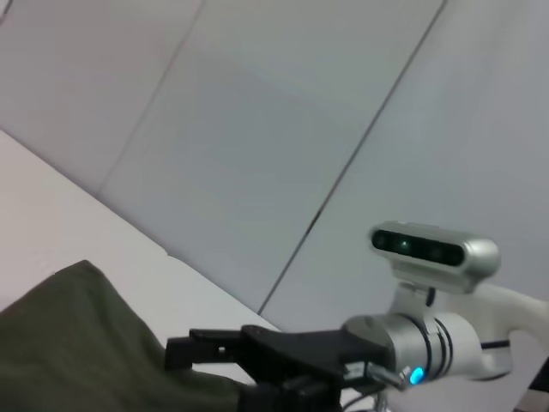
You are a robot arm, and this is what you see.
**Quick one: depth of pixel column 518, row 57?
(1) 18.4 cm
(2) 77.2 cm
(3) 37.7 cm**
2

**Given pixel column 531, row 42 and pixel column 65, row 262, return the one closer to the camera.
(1) pixel column 531, row 42
(2) pixel column 65, row 262**
2

**Next: pixel column 455, row 61 or pixel column 182, row 68, which is closer to the camera?
(1) pixel column 455, row 61
(2) pixel column 182, row 68**
1

**How much distance separates the camera from pixel column 205, row 31?
(1) 91.8 cm
(2) 60.3 cm
(3) 139.6 cm**
1

